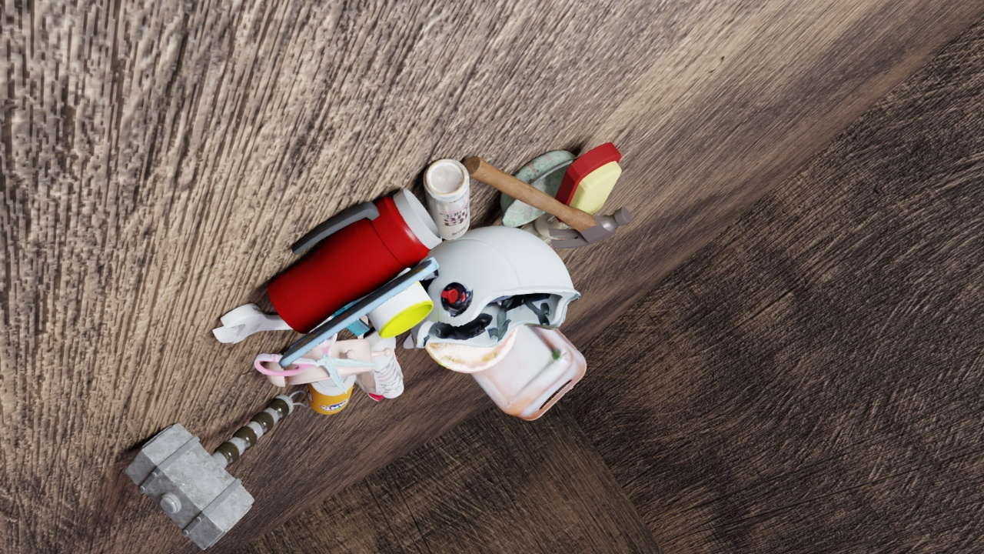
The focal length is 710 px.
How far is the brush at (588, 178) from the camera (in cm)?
105.2
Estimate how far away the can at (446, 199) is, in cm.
87.5
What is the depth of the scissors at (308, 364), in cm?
98.1
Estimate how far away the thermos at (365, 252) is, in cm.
82.3
